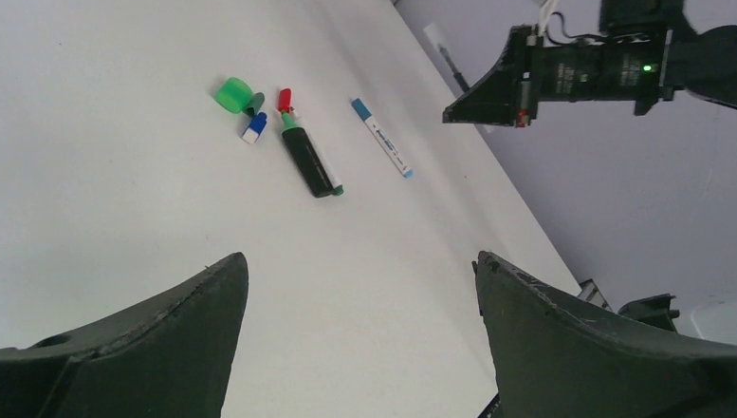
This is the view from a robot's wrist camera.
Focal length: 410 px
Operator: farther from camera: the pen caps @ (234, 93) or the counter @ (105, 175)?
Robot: The pen caps is the more distant one.
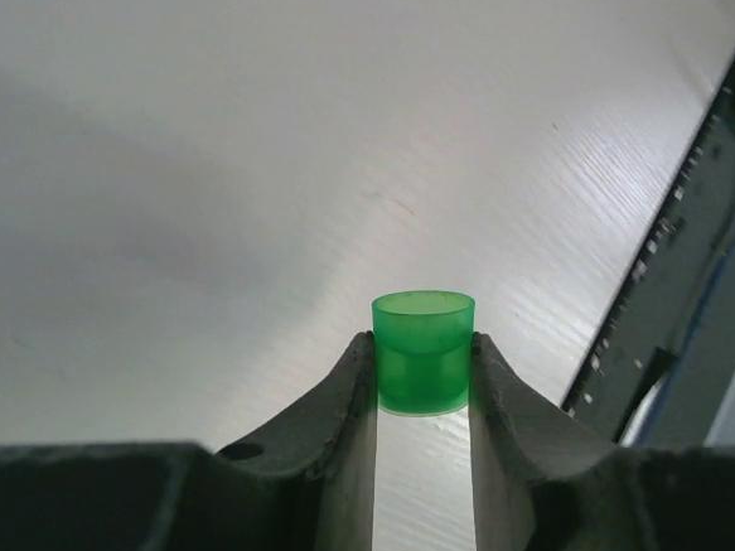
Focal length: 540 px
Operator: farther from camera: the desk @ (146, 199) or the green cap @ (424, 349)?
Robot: The desk is the more distant one.
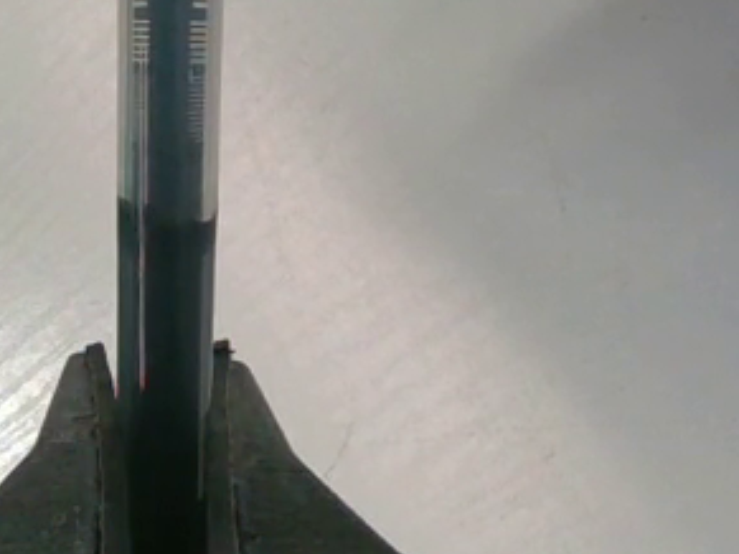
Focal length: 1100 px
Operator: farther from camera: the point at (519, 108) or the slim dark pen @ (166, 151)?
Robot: The point at (519, 108) is the more distant one.
